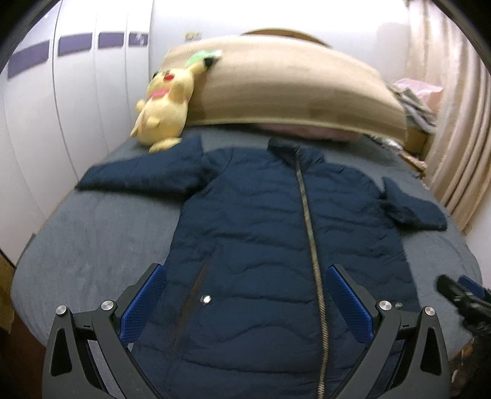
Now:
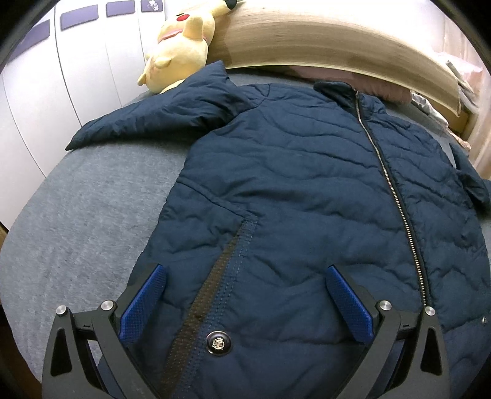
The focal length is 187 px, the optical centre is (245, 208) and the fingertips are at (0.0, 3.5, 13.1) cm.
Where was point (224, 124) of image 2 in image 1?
[201, 189]
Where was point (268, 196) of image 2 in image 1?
[226, 236]
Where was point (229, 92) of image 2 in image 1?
[205, 166]
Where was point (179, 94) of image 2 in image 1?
[172, 165]
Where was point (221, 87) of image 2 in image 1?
[199, 161]
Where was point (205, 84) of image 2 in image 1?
[189, 158]
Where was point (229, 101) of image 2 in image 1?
[204, 173]
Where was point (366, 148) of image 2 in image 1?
[294, 198]
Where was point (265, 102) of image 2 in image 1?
[228, 168]
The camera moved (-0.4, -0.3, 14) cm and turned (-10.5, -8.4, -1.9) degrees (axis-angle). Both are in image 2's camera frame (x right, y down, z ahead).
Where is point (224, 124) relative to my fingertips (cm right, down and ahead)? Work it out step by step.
Match in image 1: (201, 189)
Lens distortion: too large to triangulate
Depth ≈ 20.6 cm
Right of the camera ≈ -2.4 cm
Down from the camera ≈ -10.0 cm
From the fingertips = (right, down, depth) - fingertips = (-2.4, -10.0, 20.6) - (0.0, 3.5, 13.1) = (-2.4, -13.5, 7.5) cm
Would closing now pinch that exact spot? no
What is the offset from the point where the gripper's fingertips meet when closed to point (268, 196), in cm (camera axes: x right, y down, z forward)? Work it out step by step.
Match in image 1: (226, 236)
Lens distortion: too large to triangulate
Depth ≈ 13.8 cm
Right of the camera = (x - centre x) * depth / focal length = (268 - 245) * 13.8 / 187 = 1.7 cm
Down from the camera = (y - centre y) * depth / focal length = (196 - 208) * 13.8 / 187 = -0.9 cm
From the fingertips = (right, down, depth) - fingertips = (1.7, -0.9, 13.8) - (0.0, 3.5, 13.1) = (1.7, -4.4, 0.7) cm
Would closing now pinch that exact spot? no
